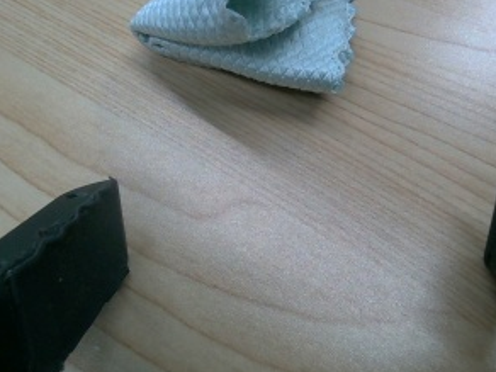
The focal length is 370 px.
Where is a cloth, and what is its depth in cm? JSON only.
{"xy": [255, 21], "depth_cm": 9.0}
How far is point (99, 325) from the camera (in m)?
0.09
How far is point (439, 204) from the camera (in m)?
0.10
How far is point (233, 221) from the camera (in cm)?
9.7
